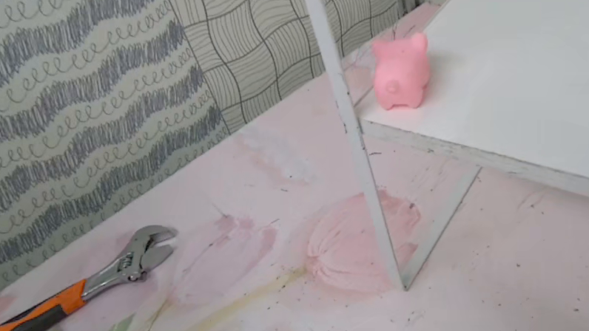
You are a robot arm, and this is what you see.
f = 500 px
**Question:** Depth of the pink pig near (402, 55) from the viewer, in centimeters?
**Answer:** 27.3 cm

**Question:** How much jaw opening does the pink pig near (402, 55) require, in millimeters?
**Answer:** 30 mm

